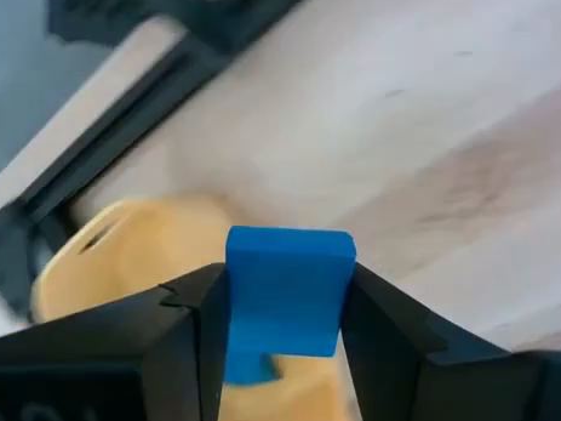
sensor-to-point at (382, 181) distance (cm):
19.6
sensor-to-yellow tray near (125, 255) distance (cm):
22.9
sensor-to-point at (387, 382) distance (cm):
7.4
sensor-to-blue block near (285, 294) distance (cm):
10.1
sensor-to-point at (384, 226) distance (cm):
20.1
